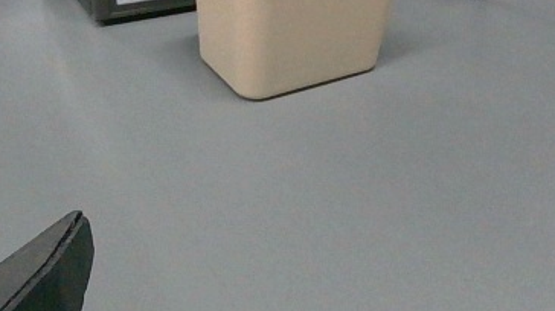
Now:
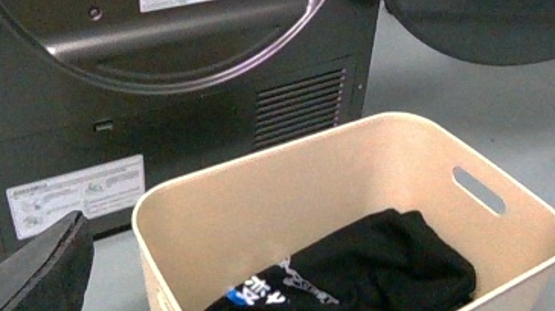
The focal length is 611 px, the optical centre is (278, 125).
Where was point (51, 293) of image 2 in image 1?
on the gripper
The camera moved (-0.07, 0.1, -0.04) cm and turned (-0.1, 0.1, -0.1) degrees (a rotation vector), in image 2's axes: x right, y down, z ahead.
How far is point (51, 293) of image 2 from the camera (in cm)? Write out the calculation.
Match in image 1: it moves with the camera, so can't triangulate
Depth by eye ≈ 8.5 cm
